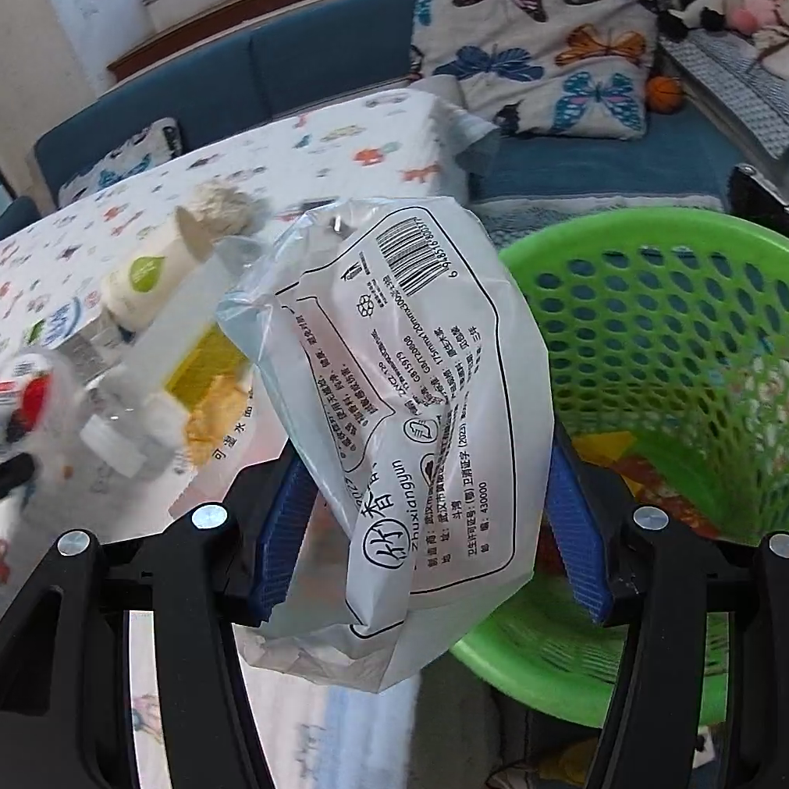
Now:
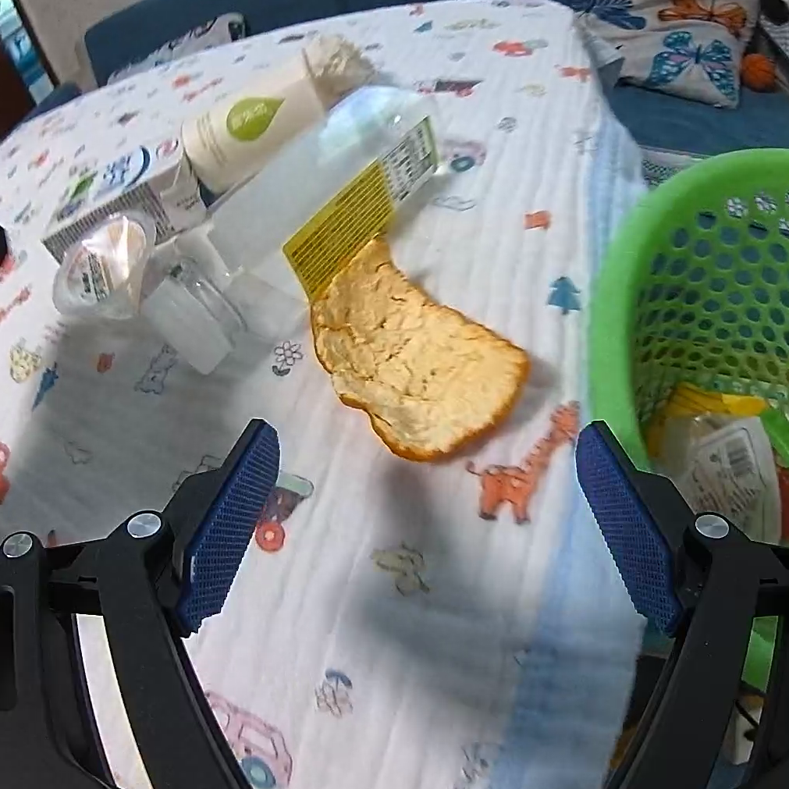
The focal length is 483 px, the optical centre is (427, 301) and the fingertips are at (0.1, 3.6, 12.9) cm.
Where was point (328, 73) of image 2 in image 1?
[207, 217]
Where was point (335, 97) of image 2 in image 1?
[217, 236]
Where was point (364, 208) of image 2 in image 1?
[224, 345]
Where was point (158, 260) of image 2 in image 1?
[90, 395]
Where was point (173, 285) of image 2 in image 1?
[98, 416]
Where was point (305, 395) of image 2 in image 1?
[187, 490]
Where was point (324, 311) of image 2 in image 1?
[194, 429]
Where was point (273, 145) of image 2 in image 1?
[164, 293]
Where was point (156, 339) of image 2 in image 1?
[95, 456]
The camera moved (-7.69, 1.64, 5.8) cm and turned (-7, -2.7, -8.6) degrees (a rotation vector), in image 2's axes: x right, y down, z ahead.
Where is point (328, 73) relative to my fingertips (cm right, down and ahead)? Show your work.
Same point in image 1: (207, 217)
Lens distortion: too large to triangulate
Depth ≈ 27.9 cm
Right of the camera ≈ -6.3 cm
Down from the camera ≈ -14.5 cm
From the fingertips = (right, down, depth) − fingertips = (-6.3, -14.5, 27.9) − (0.1, 3.6, 12.9) = (-6.4, -18.1, 15.0) cm
If I closed now, would that point be between the fingertips? no
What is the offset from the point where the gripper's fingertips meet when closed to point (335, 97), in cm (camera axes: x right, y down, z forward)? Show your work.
Same point in image 1: (217, 236)
Lens distortion: too large to triangulate
Depth ≈ 24.2 cm
Right of the camera ≈ -4.9 cm
Down from the camera ≈ -11.0 cm
From the fingertips = (right, down, depth) − fingertips = (-4.9, -11.0, 24.2) − (0.1, 3.6, 12.9) = (-5.0, -14.6, 11.3) cm
If I closed now, would that point be between the fingertips? no
